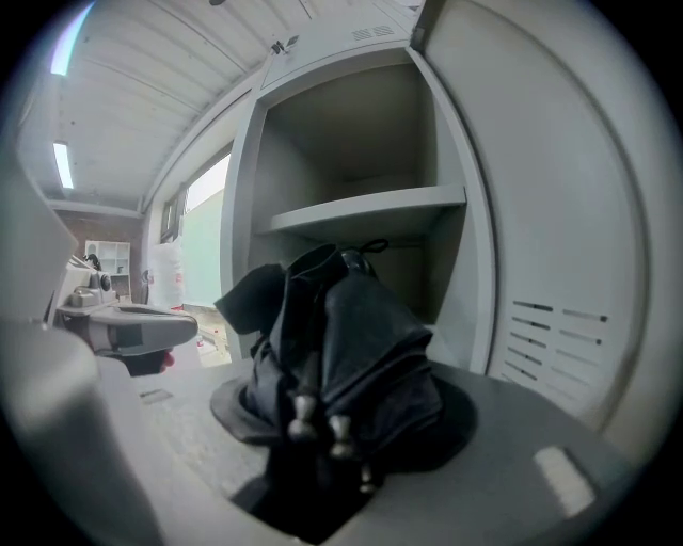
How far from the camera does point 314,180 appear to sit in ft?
1.335

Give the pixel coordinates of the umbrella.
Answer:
(352, 342)

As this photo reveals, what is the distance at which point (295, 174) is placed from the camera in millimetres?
318

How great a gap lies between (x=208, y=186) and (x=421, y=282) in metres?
2.488

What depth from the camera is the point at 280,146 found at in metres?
0.251

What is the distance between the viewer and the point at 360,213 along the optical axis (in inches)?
7.42

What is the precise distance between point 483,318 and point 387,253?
0.428 m

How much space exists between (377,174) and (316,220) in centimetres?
42.3

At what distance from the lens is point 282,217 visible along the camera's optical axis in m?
0.217

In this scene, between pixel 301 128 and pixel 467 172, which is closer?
pixel 467 172

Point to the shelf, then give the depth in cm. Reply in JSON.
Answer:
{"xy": [374, 208], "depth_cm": 17.9}

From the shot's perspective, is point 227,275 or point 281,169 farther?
point 281,169

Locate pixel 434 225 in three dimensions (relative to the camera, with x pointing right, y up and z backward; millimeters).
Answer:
(173, 88, -273)

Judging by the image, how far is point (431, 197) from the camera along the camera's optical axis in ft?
0.513

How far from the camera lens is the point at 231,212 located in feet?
0.566

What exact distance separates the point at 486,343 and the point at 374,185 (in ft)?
1.819

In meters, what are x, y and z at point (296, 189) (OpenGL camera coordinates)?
(-0.102, 0.183, -0.325)

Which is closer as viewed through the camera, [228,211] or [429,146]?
[228,211]

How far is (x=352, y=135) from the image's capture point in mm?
305
